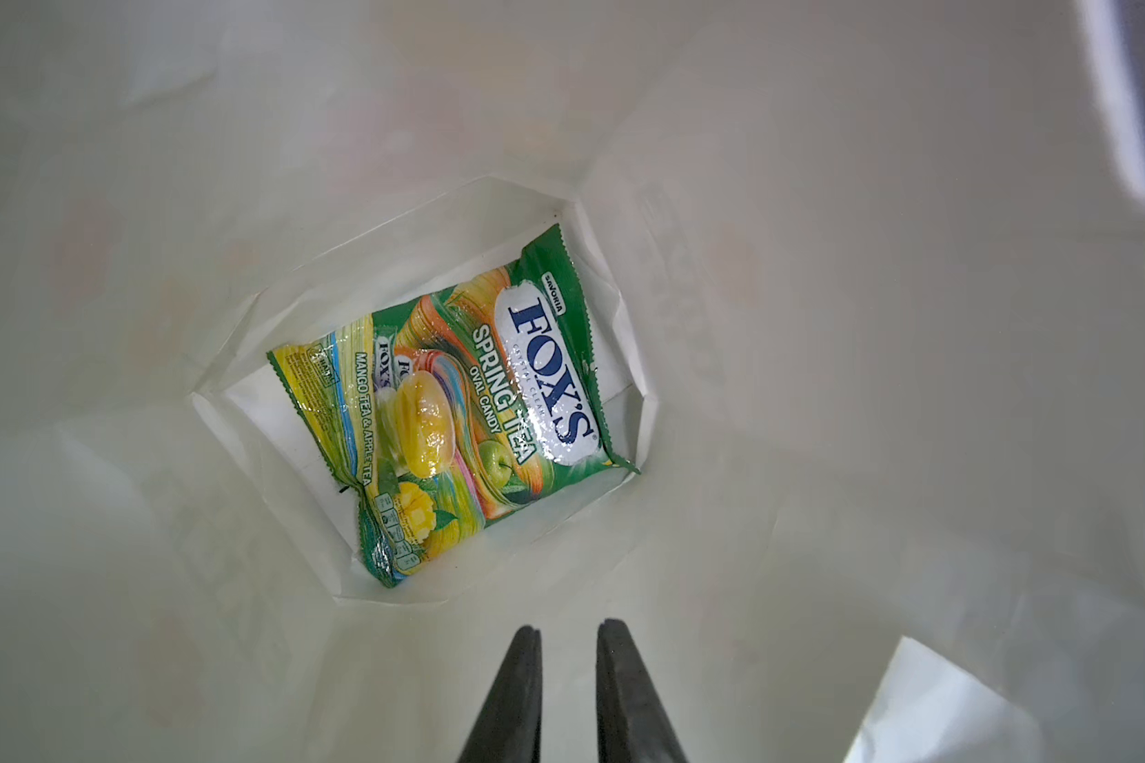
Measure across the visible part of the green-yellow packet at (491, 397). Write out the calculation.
Actual size ≈ 15.0 cm
Edges: (329, 469), (592, 353)
Size in the image = √((592 − 329)² + (469 − 353)²) = 287 px
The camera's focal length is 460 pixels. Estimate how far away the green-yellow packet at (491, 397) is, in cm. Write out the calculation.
Depth = focal length × actual size / size in the image = 460 × 15.0 / 287 = 24.0 cm
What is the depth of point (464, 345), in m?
0.254
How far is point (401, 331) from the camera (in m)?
0.251
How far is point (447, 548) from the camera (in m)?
0.255
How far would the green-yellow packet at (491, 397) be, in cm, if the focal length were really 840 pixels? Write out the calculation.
Depth = focal length × actual size / size in the image = 840 × 15.0 / 287 = 43.9 cm
